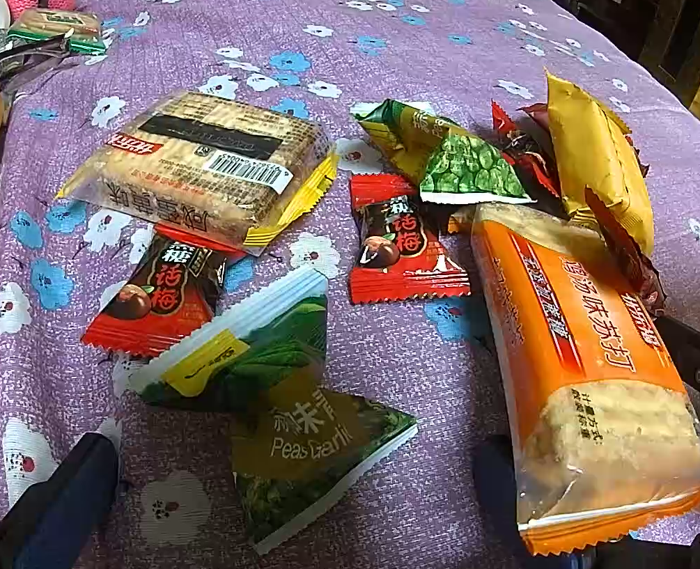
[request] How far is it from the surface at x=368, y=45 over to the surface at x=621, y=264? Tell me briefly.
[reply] Straight line: 0.231 meters.
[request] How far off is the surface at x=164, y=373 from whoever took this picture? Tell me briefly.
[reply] That's 0.088 meters.
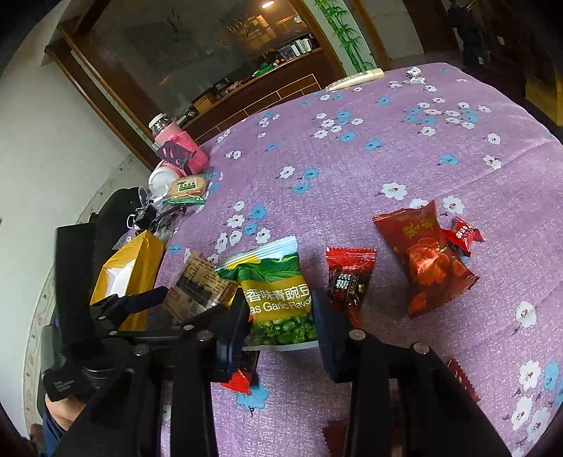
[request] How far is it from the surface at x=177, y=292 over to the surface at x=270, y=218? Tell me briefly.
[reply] Straight line: 0.130 meters.
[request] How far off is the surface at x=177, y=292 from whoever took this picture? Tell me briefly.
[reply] That's 0.207 meters.
